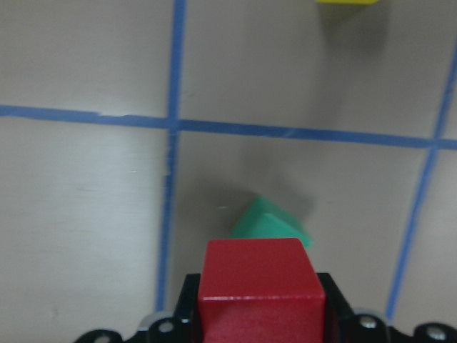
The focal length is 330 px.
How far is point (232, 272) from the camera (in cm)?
13.7
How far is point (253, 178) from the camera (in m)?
0.303
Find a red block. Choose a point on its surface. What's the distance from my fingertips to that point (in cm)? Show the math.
Where the fingertips would meet: pixel (256, 291), depth ≈ 16.0 cm
Red block: pixel (260, 292), depth ≈ 12.3 cm
Forward = object depth − fingertip depth = 12.3 − 16.0 = -3.7 cm
Right of the fingertips ≈ -0.1 cm
Down from the fingertips ≈ -1.3 cm
Straight-line distance = √(forward² + right² + down²) = √((-3.7)² + (-0.1)² + (-1.3)²) = 3.9 cm
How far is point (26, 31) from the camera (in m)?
0.264
